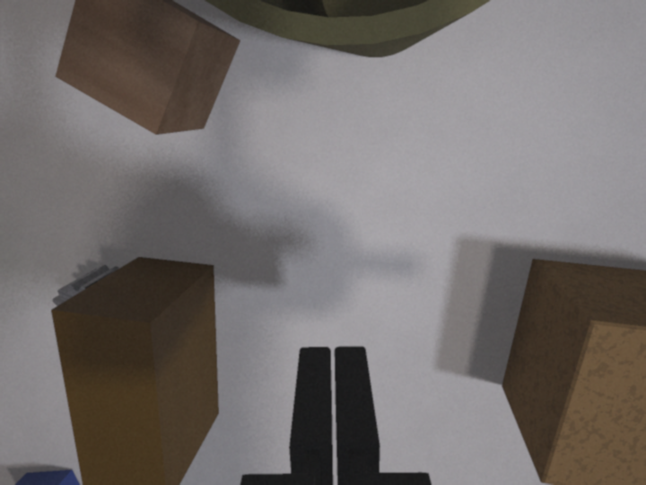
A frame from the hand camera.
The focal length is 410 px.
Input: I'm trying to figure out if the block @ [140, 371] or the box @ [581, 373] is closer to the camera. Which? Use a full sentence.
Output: Between the box @ [581, 373] and the block @ [140, 371], the nearer to the camera turns out to be the box.
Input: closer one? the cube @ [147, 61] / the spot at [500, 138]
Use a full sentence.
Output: In the comparison between the cube @ [147, 61] and the spot at [500, 138], the closer to the camera is the cube @ [147, 61].
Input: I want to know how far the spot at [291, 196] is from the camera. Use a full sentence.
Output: From the viewpoint of this photo, the spot at [291, 196] is 0.172 m away.
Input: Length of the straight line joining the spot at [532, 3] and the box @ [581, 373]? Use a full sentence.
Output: The 3D distance between the spot at [532, 3] and the box @ [581, 373] comes to 0.121 m.
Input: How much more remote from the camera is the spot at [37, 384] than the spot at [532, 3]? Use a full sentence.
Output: The depth gap between the spot at [532, 3] and the farther spot at [37, 384] is 0.090 m.
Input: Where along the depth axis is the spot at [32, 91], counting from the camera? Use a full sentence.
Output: The spot at [32, 91] appears at a camera distance of 0.174 m.
